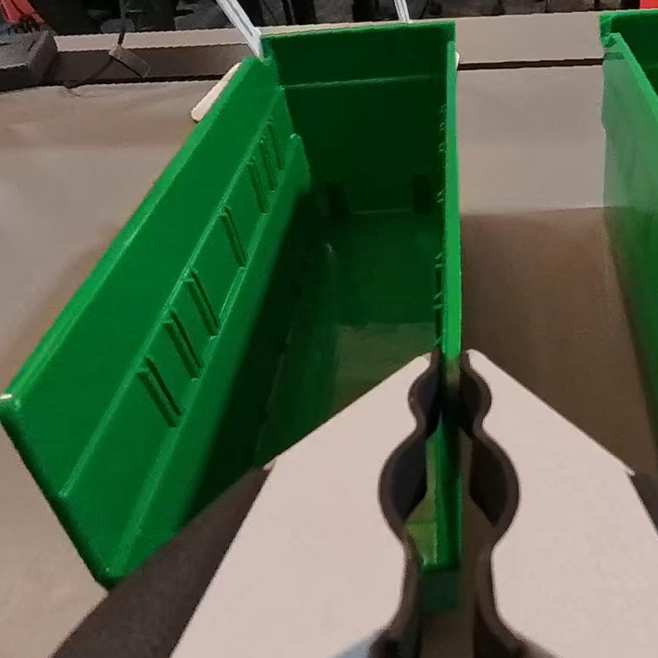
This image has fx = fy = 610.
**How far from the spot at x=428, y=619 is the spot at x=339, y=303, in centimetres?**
That's roughly 18.3 cm.

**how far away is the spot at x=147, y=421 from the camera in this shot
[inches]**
Depth: 7.7 in.

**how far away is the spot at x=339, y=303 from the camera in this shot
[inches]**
13.1 in, roughly.

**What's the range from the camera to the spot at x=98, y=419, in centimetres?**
Estimated at 17.6 cm.

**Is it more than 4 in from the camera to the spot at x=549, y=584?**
no

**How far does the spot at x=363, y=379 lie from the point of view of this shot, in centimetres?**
Depth: 28.3 cm.

